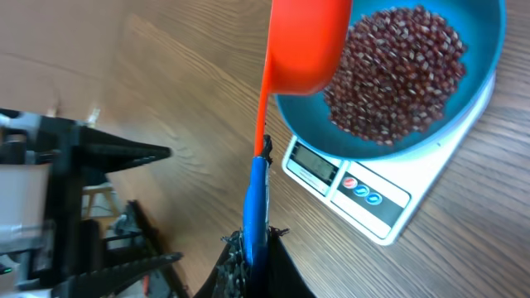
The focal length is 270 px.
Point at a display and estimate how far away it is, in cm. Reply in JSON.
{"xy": [306, 157], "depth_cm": 32.4}
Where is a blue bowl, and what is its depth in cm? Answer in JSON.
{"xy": [475, 16], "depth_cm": 18.9}
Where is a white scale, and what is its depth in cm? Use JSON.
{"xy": [373, 190], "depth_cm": 26.8}
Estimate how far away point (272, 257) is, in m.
0.072
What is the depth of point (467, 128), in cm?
22.3
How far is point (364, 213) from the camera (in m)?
0.274
